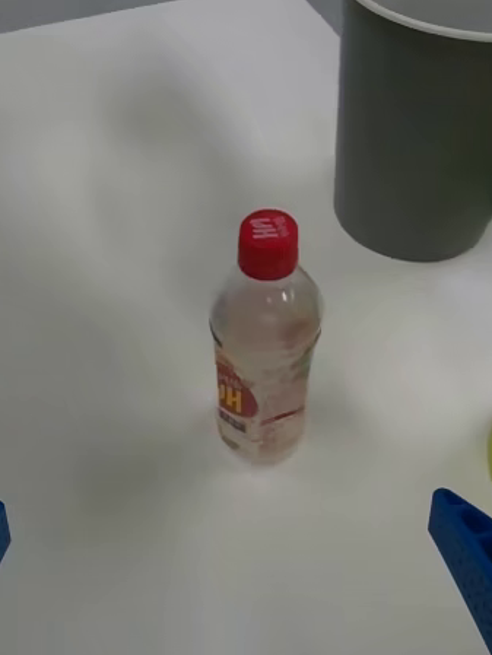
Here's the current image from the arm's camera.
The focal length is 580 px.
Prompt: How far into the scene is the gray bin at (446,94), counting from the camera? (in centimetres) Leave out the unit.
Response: 41.3

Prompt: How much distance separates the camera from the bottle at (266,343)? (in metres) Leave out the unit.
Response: 0.319

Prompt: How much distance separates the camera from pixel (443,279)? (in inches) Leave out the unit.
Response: 21.7

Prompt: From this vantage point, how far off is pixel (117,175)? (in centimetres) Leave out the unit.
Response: 64.7

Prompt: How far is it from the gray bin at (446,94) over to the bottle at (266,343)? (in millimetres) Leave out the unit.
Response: 236

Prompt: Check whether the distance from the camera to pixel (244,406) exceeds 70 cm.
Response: No.

